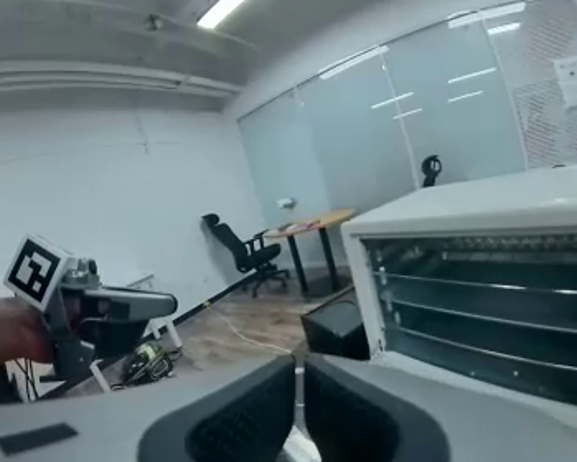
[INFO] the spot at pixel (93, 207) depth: 2.14 m
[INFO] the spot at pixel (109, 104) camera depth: 2.33 m
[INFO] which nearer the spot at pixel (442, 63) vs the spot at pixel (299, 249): The spot at pixel (442, 63)
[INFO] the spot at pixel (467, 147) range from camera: 2.02 m
